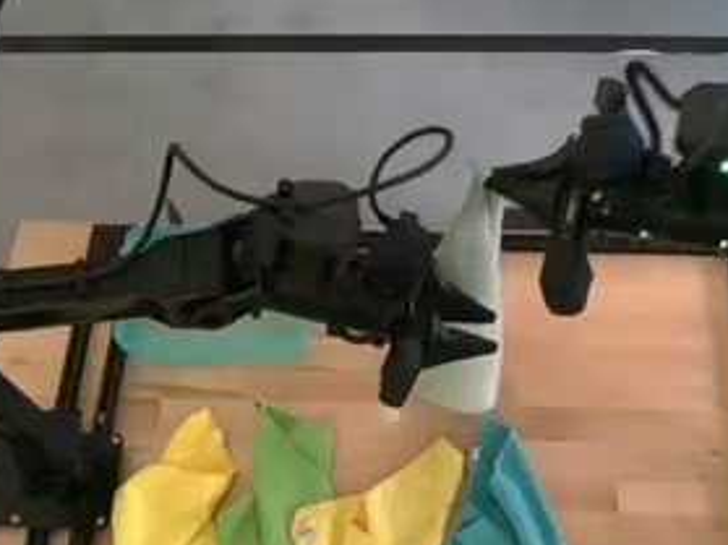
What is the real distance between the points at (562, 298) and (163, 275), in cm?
31.0
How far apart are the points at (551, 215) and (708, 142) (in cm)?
13.6
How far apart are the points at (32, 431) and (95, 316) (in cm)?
25.3
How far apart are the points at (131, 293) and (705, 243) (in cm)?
43.7
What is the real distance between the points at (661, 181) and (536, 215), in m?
0.10
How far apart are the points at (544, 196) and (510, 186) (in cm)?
3.5
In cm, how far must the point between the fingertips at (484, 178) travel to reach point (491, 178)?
1.1
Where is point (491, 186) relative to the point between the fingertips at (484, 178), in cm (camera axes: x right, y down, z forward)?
0.6, 0.8, -0.7
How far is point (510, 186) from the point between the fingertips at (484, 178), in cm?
2.9
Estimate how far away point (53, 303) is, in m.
0.64
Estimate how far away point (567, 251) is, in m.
0.60
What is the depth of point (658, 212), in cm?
60.2
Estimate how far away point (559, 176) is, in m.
0.65
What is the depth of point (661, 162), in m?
0.61
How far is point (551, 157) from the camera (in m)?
0.65
